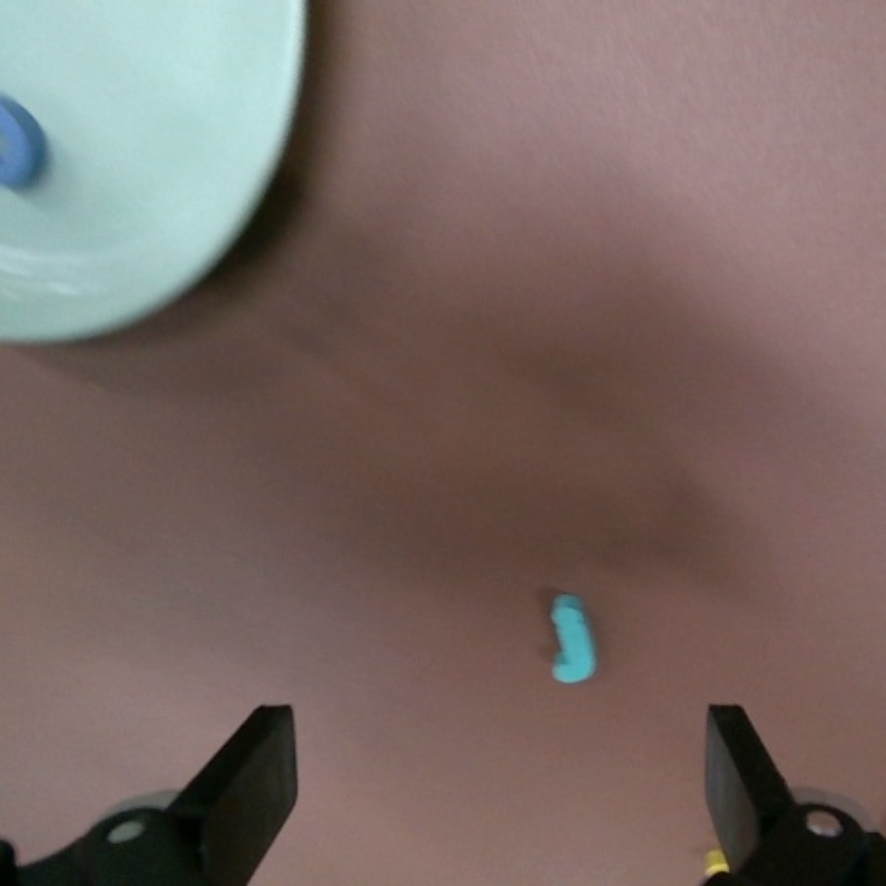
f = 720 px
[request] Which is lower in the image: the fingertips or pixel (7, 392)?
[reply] The fingertips
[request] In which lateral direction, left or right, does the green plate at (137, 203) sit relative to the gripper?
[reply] Left
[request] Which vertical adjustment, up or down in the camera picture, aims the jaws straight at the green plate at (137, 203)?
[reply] Up
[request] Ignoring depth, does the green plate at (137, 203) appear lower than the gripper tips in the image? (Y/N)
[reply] N
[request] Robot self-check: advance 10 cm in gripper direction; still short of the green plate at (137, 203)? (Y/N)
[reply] N
